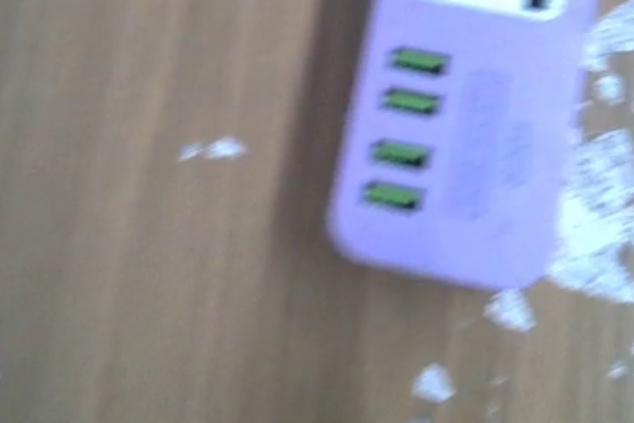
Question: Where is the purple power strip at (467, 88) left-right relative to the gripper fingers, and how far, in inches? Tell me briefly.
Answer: 1.4 in to the right or so.

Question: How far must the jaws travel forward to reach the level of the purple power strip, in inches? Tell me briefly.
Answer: Roughly 3.0 in.

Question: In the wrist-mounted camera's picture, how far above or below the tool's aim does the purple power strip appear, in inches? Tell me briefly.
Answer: Roughly 0.4 in up.

